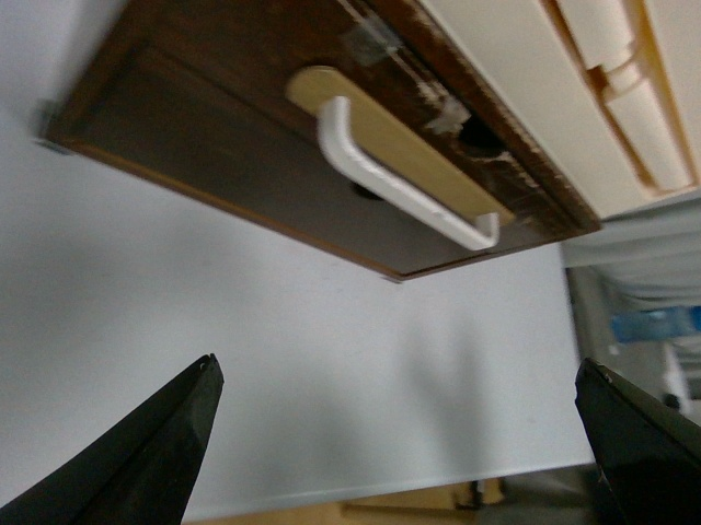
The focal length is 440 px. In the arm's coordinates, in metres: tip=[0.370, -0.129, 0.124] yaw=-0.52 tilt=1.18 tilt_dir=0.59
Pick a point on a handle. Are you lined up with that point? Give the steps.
Handle: at (342, 152)
Spot straight below the gripper: (65, 424)
Gap right in the image ≈ 0.035 m
Gap up in the image ≈ 0.114 m
Image right, in the arm's axes = (cos(yaw), sin(yaw)) = (cos(-0.52), sin(-0.52)) = (0.868, -0.497)
Image up, in the arm's axes = (-sin(yaw), cos(yaw)) = (0.497, 0.868)
Move = gap right × image right + gap up × image up = 0.035 × (0.868, -0.497) + 0.114 × (0.497, 0.868) = (0.087, 0.082) m
Goal = tip + move = (0.370, -0.129) + (0.087, 0.082) = (0.457, -0.047) m
Length of the move = √(0.087² + 0.082²) = 0.120 m
Lined up (within 0.02 m)? 0.120 ≥ 0.02, so no
